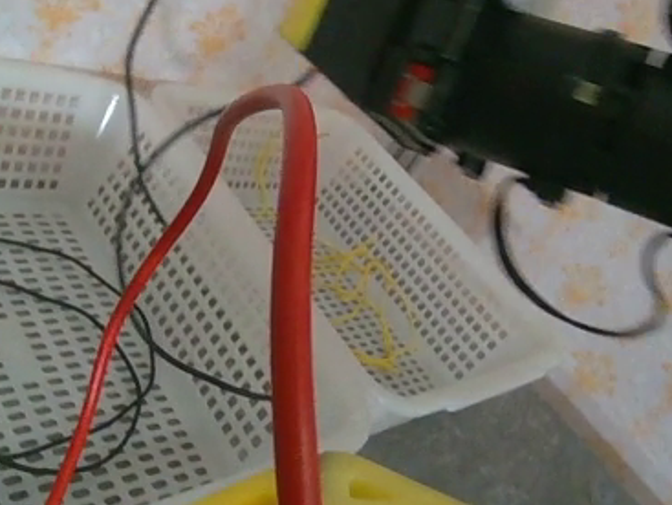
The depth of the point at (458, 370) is 0.664 m.
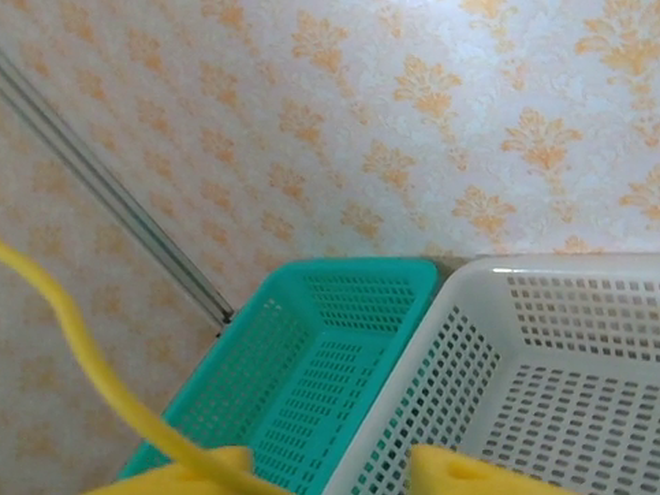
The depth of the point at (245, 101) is 0.534 m.
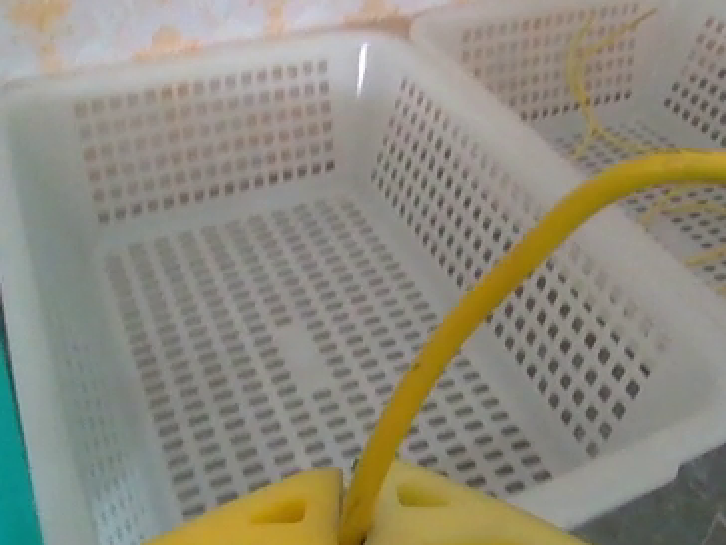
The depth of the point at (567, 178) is 0.397 m.
